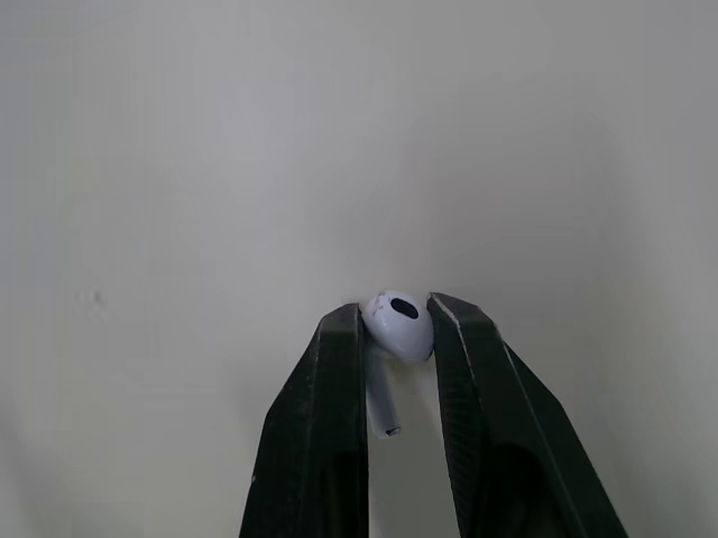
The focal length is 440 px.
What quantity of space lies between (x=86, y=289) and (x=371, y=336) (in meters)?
0.08

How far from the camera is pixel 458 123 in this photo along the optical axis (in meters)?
0.10

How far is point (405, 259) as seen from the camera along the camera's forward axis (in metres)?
0.10

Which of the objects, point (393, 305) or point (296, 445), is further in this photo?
point (393, 305)

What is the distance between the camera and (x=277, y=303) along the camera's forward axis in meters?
0.11

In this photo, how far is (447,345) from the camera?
0.08 metres

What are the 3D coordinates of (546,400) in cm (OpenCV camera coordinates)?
(2.8, 1.9, 6.6)

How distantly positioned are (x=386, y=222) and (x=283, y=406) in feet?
0.17

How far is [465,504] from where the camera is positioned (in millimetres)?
70

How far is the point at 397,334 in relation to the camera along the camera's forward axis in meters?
0.09

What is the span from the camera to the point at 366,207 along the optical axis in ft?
0.35

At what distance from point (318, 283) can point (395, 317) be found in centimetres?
2.4

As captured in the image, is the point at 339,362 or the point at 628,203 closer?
the point at 339,362

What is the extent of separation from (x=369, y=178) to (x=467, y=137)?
25 mm

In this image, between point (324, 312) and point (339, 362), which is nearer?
point (339, 362)

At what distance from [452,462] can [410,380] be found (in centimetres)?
2.4

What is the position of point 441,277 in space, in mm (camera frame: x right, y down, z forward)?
(19, 1, 103)

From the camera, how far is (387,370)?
0.10 metres

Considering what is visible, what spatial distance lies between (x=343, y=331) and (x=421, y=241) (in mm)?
36

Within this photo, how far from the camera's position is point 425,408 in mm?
99

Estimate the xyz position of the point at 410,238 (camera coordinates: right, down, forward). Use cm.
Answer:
(1.2, -0.8, 10.4)
